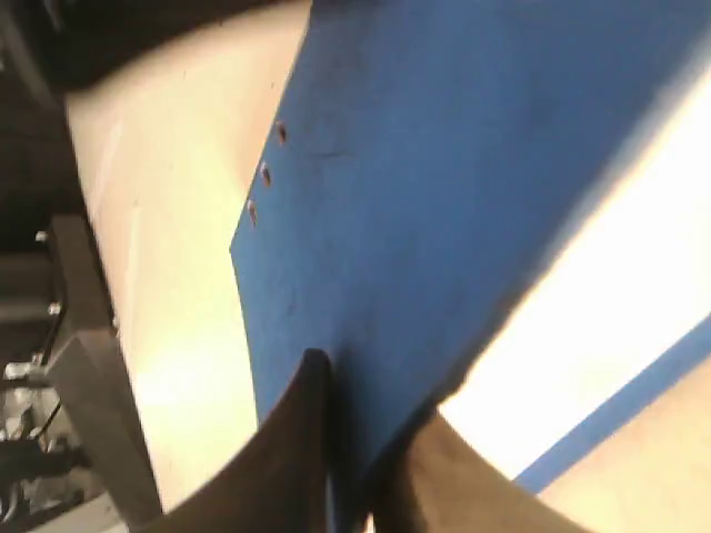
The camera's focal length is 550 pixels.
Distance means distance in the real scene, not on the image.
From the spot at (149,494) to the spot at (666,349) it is 48.3 cm.
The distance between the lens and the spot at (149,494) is 48.9 cm.
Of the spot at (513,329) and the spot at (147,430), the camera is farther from the spot at (147,430).
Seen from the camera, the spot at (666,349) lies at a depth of 12.8 cm.
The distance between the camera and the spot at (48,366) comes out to 43.9 cm.
